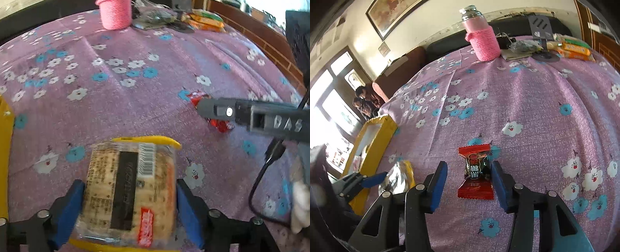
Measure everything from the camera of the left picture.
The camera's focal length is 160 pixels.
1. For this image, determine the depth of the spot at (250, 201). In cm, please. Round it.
13cm
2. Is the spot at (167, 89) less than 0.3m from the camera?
yes
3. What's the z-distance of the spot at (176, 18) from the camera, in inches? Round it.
15in
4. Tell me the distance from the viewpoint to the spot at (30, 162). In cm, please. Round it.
12cm
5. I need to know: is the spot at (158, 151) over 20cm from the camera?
no
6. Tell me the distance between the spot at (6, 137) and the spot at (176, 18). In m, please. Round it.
0.48m
